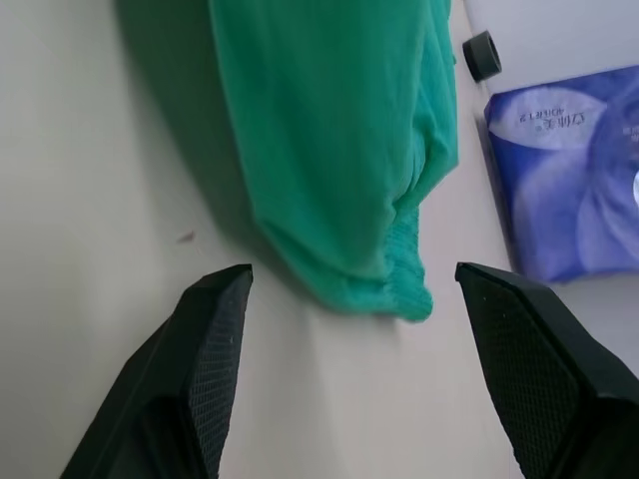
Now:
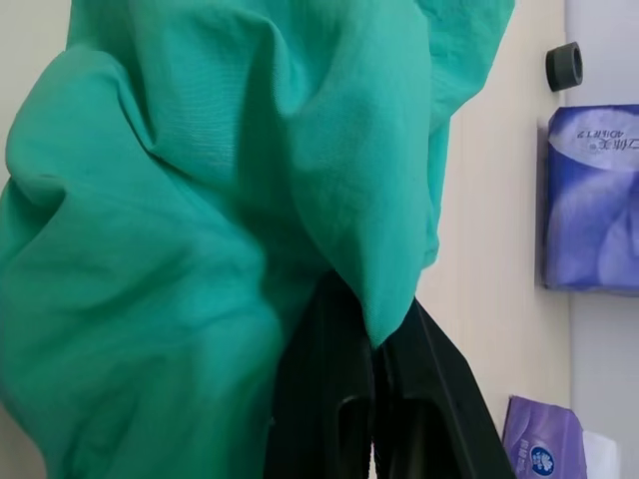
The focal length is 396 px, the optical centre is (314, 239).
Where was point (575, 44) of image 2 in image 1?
[488, 33]
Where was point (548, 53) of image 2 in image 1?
[464, 44]
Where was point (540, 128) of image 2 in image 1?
[477, 119]
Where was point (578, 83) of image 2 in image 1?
[499, 70]
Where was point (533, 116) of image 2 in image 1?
[468, 107]
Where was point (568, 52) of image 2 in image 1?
[484, 40]
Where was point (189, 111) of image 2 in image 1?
out of view
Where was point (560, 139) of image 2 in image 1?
[503, 126]
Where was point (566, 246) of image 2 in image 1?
[540, 238]
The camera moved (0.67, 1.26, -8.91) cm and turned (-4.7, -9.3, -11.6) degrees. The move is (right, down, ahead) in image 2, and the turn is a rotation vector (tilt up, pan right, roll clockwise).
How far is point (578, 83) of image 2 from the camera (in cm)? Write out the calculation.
In image 1: (499, 70)
Lens distortion: small
Without the rotation = (499, 70) rotated by (4.7, 9.3, 11.6) degrees = (633, 64)
Parallax in x = 633 - 578 = 55 px
Pixels from centre = 633 - 314 = 319 px
Depth = (focal length * move right - pixels from centre * move ahead) / parallax = (396 * 0.67 - 319 * (-8.91)) / 55 = (265.32 - (-2842.29)) / 55 = 3107.61 / 55 = 56.5 cm
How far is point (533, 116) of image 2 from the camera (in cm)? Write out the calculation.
In image 1: (468, 107)
Lens distortion: small
Without the rotation = (468, 107) rotated by (4.7, 9.3, 11.6) degrees = (584, 101)
Parallax in x = 584 - 533 = 51 px
Pixels from centre = 584 - 314 = 270 px
Depth = (focal length * move right - pixels from centre * move ahead) / parallax = (396 * 0.67 - 270 * (-8.91)) / 51 = (265.32 - (-2405.7)) / 51 = 2671.02 / 51 = 52.4 cm
